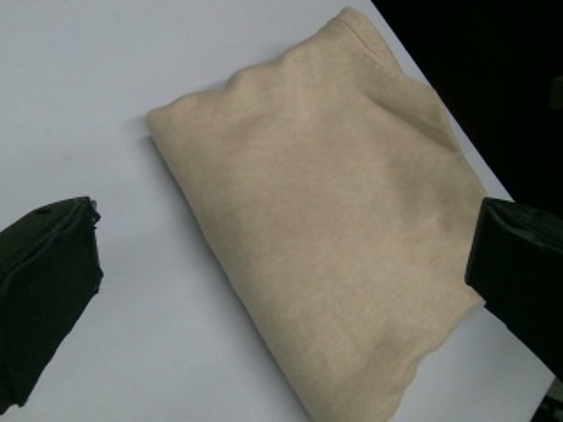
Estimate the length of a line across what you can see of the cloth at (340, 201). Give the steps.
Real span ≈ 22.3 cm
Edge pixels: (266, 64), (423, 355)
Span in pixels = √((423 - 266)² + (355 - 64)²) = 331 px
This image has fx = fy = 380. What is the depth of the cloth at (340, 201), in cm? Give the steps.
Depth = focal length × real span / span in pixels = 380 × 22.3 / 331 = 25.6 cm
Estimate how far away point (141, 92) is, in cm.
28.6
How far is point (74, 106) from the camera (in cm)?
25.9
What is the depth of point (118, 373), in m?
0.210
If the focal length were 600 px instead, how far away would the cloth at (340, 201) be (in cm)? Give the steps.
Depth = focal length × real span / span in pixels = 600 × 22.3 / 331 = 40.4 cm
